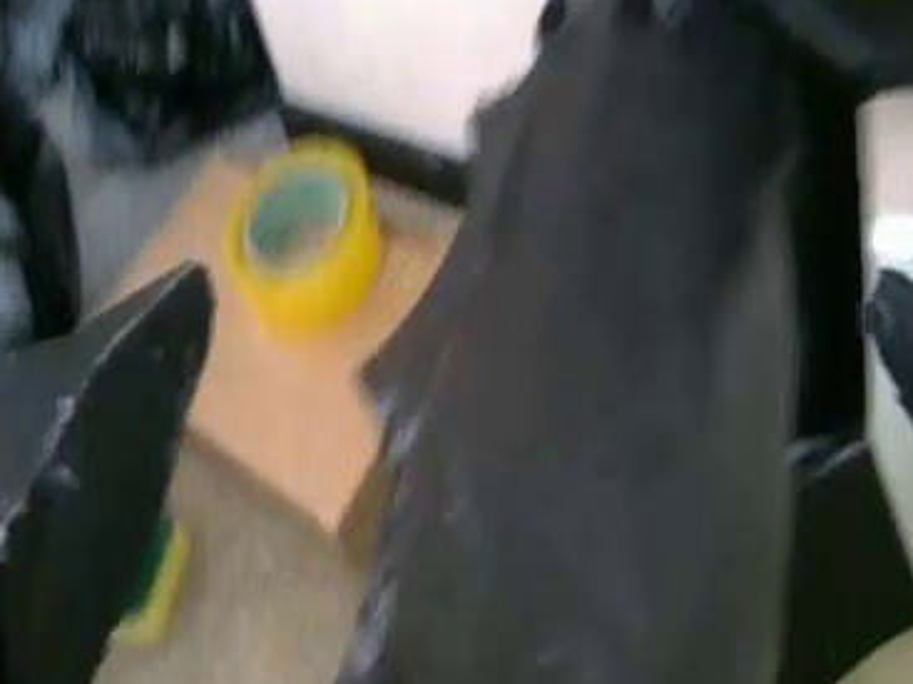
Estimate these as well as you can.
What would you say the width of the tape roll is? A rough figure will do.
0.12 m
